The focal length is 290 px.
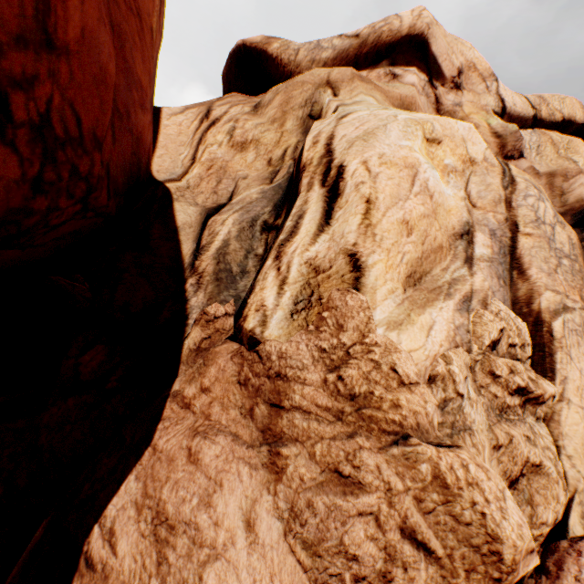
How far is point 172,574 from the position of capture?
2.44 m

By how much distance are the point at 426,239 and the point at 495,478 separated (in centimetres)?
294

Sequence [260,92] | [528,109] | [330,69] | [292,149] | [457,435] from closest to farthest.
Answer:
[457,435] < [292,149] < [330,69] < [260,92] < [528,109]

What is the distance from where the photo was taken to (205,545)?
8.25ft

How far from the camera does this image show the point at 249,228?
5383 mm

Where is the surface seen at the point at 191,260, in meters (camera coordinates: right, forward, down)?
(-1.80, 5.21, -0.56)

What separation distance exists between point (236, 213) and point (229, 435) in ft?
12.6

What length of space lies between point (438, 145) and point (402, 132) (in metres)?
1.19

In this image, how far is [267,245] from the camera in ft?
17.7

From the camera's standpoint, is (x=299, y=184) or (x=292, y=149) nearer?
(x=299, y=184)

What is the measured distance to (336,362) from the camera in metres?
3.36

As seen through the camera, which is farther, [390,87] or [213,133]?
[390,87]

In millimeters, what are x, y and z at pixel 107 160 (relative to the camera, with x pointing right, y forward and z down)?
(-2764, 4367, -1972)

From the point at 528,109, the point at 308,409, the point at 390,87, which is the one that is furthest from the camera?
the point at 528,109

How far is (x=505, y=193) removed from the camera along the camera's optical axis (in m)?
5.65

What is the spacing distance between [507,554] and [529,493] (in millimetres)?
1698

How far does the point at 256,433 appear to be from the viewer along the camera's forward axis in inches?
125

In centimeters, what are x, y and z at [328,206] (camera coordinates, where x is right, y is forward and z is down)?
(52, 408, -119)

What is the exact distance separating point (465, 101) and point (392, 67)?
9.03 ft

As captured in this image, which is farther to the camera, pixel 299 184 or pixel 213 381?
pixel 299 184

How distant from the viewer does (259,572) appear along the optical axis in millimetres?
2434

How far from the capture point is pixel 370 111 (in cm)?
529

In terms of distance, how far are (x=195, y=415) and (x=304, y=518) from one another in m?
1.60
